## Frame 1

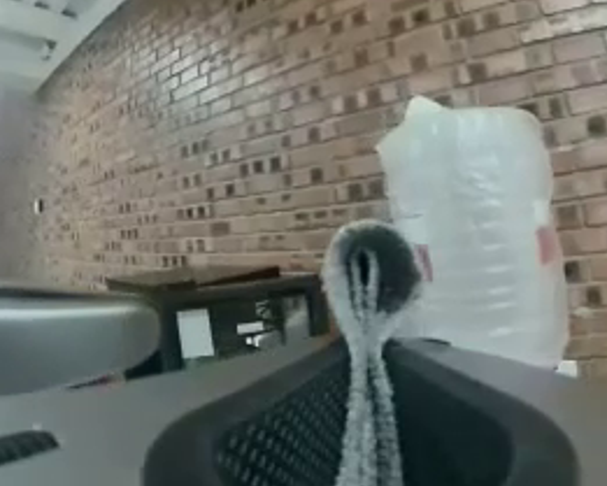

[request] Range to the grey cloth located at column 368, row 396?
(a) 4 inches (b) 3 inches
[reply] a
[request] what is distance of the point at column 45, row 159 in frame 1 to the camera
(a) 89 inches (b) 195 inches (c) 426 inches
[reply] a
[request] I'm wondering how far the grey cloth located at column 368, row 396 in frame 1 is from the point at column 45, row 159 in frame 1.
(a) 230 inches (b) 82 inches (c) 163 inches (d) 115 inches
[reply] d
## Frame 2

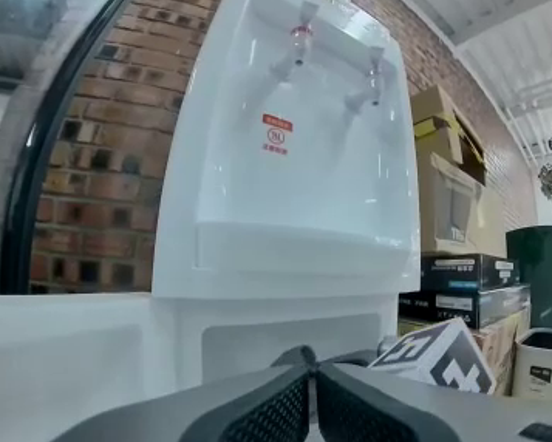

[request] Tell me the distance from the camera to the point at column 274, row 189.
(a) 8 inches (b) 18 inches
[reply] a
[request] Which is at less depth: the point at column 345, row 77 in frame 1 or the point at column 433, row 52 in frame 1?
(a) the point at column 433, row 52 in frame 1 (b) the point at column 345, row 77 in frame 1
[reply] a
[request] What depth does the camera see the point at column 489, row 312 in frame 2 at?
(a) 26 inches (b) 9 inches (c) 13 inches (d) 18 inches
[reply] c
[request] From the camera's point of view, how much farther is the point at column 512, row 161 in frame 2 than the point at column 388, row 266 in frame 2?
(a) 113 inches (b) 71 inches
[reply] b
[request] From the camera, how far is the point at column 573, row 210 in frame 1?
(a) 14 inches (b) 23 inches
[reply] b
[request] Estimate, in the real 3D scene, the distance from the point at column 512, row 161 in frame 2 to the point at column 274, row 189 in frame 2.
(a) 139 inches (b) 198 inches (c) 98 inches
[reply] a
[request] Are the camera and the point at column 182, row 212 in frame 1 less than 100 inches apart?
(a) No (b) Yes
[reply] b
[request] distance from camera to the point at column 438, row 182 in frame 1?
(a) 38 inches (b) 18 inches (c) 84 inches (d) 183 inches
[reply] b
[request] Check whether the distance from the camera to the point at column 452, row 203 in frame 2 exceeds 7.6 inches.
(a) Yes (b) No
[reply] a
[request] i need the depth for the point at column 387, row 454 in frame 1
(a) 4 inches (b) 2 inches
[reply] a
